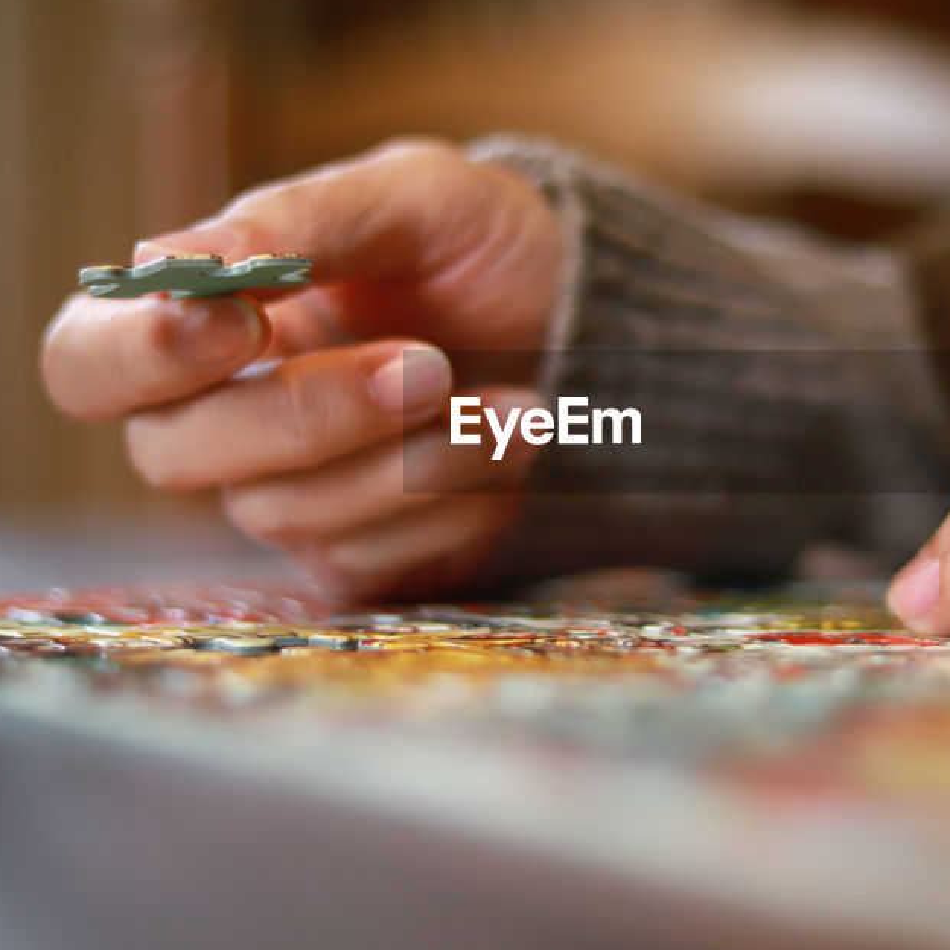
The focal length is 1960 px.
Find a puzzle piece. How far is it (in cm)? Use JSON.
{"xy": [195, 276], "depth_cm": 36.0}
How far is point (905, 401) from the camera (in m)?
0.530
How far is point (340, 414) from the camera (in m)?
0.410
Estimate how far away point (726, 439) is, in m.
0.492
